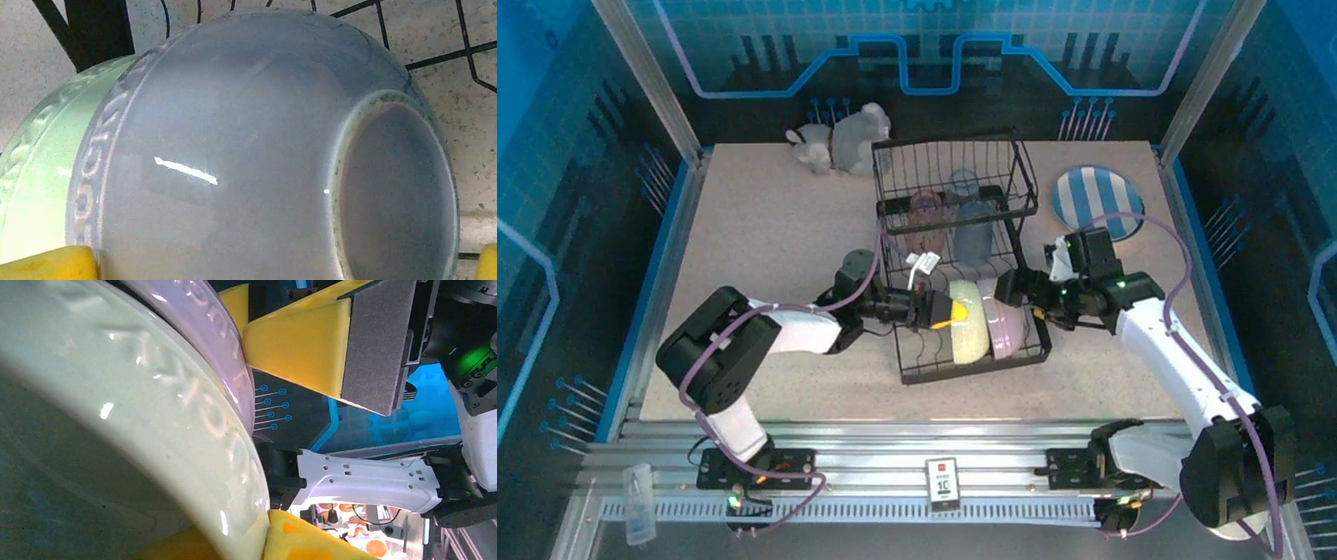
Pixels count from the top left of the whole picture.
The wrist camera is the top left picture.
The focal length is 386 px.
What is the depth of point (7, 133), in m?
0.59
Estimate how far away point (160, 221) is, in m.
0.09
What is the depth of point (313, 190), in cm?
8.2
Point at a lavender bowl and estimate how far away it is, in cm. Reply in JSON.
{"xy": [250, 196], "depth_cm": 8.3}
